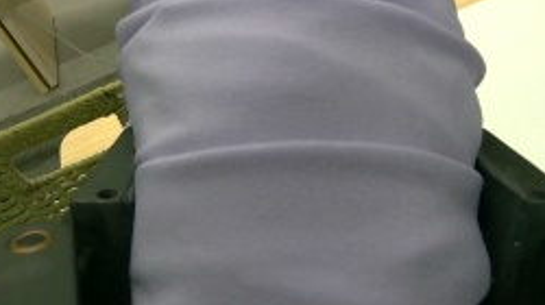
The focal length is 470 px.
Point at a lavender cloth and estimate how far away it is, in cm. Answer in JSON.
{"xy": [301, 127], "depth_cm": 6.6}
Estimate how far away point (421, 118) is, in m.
0.072
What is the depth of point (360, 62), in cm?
7.0
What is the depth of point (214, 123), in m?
0.067
